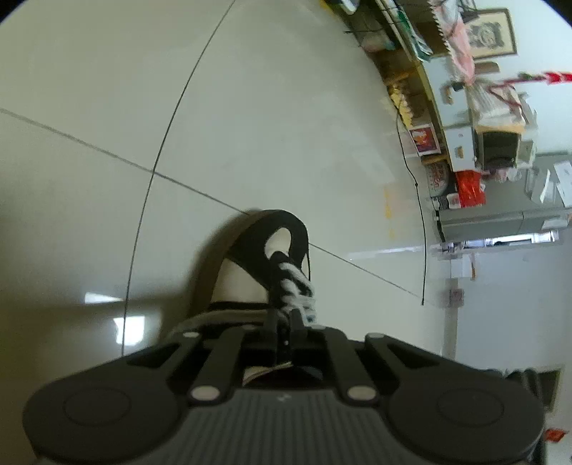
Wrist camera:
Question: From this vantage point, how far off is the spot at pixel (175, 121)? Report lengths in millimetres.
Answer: 204mm

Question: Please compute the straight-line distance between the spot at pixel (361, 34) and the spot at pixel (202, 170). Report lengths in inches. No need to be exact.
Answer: 41in

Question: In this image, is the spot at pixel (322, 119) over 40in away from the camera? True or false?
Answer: false

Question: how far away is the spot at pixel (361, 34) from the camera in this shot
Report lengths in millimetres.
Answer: 765mm

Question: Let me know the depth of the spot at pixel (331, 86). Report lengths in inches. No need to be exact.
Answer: 19in

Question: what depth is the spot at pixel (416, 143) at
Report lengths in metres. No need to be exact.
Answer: 1.35m

